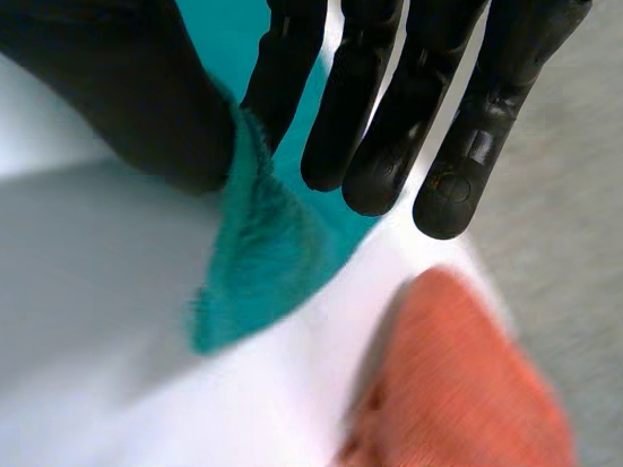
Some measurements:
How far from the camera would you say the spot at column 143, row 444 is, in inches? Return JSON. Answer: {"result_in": 6.6}
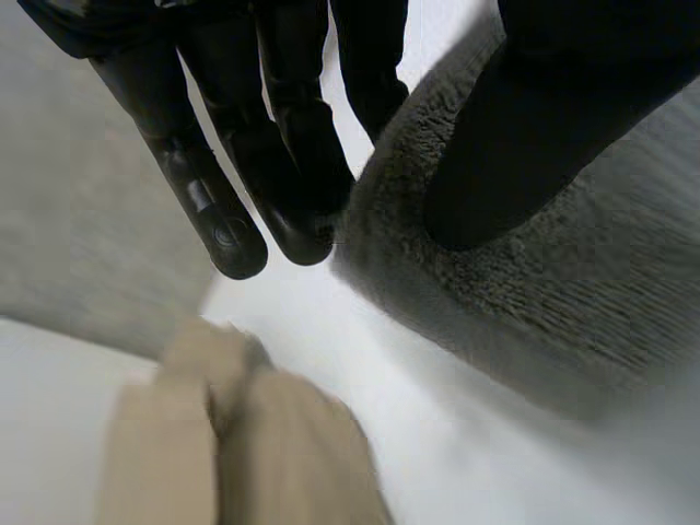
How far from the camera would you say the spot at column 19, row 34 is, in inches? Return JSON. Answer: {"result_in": 20.9}
